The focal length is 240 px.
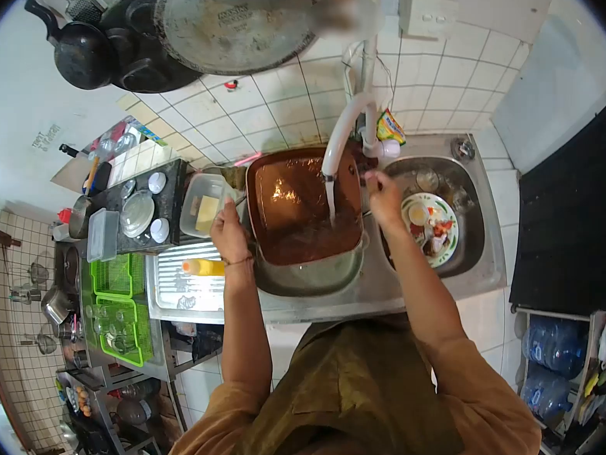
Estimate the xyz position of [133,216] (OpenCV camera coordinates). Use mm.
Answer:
(-498, -37, 573)

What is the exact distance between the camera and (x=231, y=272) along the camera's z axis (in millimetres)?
381

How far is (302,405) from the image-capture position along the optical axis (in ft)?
0.80

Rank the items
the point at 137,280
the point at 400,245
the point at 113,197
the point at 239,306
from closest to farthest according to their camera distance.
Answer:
the point at 239,306
the point at 400,245
the point at 113,197
the point at 137,280

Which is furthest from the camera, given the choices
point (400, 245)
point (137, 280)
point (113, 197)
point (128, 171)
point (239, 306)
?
point (137, 280)

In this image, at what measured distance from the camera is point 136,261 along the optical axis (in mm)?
924

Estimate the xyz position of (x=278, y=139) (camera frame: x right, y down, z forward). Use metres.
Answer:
(-0.071, -0.254, 0.654)

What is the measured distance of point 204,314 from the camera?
66.7 centimetres

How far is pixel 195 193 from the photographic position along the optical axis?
2.122 feet

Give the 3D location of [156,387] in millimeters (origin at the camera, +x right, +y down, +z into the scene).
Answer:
(-1069, 1167, 1195)

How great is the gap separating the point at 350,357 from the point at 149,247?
601 mm

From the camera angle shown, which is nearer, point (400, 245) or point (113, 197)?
point (400, 245)

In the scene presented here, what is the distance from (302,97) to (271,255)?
1.214ft

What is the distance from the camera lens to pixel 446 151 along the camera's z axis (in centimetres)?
62.1

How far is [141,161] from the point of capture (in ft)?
2.41

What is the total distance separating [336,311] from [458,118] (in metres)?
0.66

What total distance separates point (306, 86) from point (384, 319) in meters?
0.58

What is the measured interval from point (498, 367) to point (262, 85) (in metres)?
1.88

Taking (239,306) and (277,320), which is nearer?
(239,306)

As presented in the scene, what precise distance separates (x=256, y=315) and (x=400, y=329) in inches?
13.81

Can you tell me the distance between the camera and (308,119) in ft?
1.86

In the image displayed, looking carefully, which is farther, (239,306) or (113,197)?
(113,197)

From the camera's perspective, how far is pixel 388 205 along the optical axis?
17.23 inches
